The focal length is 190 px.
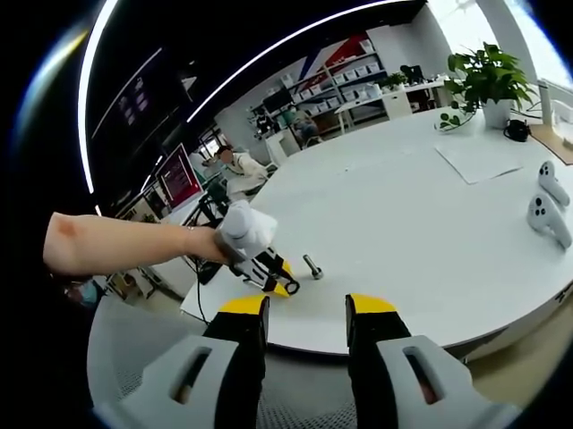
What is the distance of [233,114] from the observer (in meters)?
4.93

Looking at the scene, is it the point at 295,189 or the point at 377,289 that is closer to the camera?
the point at 377,289

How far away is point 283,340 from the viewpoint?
0.26 meters

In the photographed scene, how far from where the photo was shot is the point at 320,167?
2.708 feet

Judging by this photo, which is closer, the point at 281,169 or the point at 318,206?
the point at 318,206

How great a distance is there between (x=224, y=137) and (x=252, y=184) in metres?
3.85

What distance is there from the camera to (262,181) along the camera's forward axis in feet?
8.08

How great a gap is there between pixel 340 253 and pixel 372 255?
69 millimetres

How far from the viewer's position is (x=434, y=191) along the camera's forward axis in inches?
14.02

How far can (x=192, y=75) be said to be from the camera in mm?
2750

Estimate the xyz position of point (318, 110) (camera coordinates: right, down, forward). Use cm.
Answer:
(49.0, -285.0, 468.4)

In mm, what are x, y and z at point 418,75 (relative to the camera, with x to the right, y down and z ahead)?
(2110, -2468, 2198)

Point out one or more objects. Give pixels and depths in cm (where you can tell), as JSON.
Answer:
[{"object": "potted plant", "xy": [488, 86]}, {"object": "round table", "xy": [403, 214], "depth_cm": 36.1}, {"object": "stud", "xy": [312, 266], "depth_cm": 33.3}]

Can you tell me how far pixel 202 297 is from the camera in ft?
1.53

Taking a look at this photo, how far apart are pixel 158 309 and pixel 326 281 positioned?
307.8 centimetres

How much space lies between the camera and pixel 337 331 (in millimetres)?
240

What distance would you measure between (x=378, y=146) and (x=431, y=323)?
71.4cm
